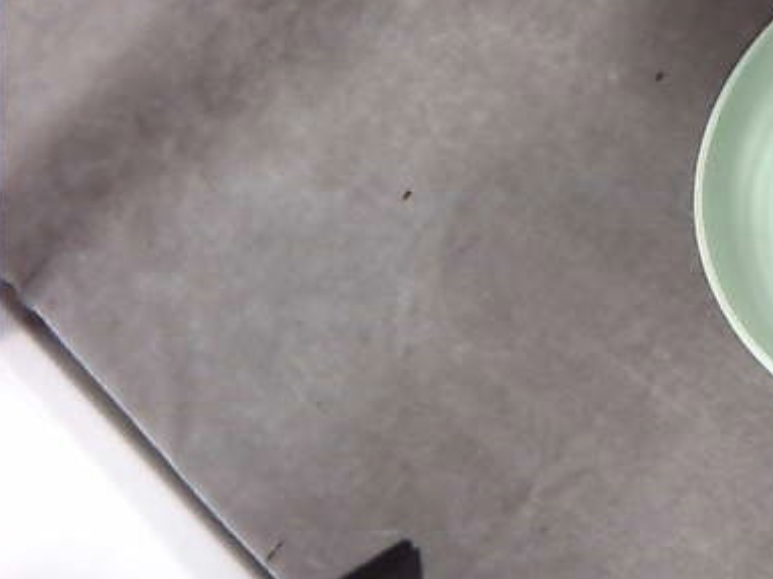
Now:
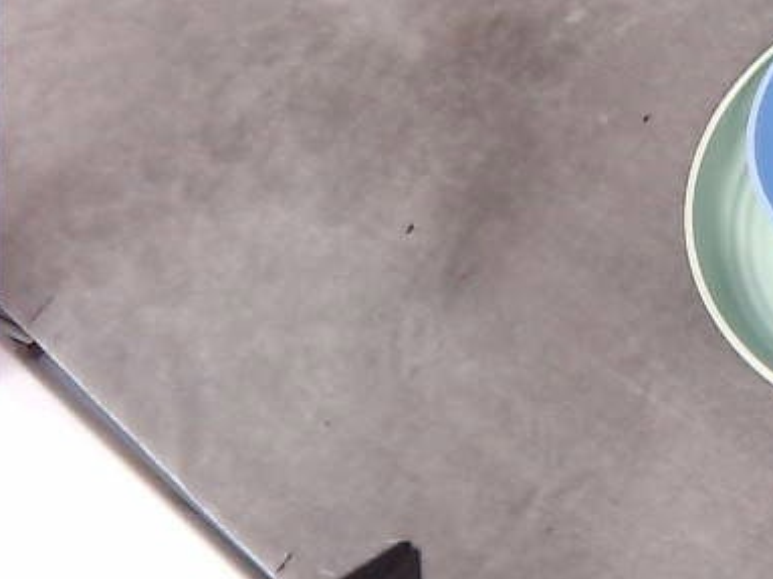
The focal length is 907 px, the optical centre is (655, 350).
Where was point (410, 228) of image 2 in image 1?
[407, 195]
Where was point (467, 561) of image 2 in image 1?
[459, 558]
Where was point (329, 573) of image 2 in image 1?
[318, 565]
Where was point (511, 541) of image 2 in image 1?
[505, 539]
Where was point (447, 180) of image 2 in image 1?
[446, 142]
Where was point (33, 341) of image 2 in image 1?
[28, 306]
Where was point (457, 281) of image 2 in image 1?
[454, 254]
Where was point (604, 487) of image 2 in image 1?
[603, 485]
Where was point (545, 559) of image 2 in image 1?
[540, 560]
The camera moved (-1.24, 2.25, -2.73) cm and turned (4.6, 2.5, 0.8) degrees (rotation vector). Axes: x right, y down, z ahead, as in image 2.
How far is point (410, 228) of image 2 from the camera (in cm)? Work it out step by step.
Same point in image 1: (407, 195)
Lens distortion: small
With the camera's turn undone = (407, 195) rotated by (-4.6, -2.5, -0.8) degrees = (365, 271)
Disparity in x = 365 - 410 = -45 px
Pixels from centre = 365 - 655 = -290 px
Depth = (focal length * move right - pixels from centre * move ahead) / disparity = (907 * (-1.24) - (-290) * (-2.73)) / (-45) = (-1124.68 - 791.7) / (-45) = -1916.38 / (-45) = 42.6 cm
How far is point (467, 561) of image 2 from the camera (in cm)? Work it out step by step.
Same point in image 1: (459, 558)
Lens distortion: small
With the camera's turn undone = (459, 558) rotated by (-4.6, -2.5, -0.8) degrees = (416, 642)
Disparity in y = 642 - 561 = 81 px
Pixels from centre = 642 - 350 = 292 px
Depth = (focal length * move down - pixels from centre * move ahead) / disparity = (907 * 2.25 - 292 * (-2.73)) / 81 = (2040.75 - (-797.16)) / 81 = 2837.91 / 81 = 35.0 cm
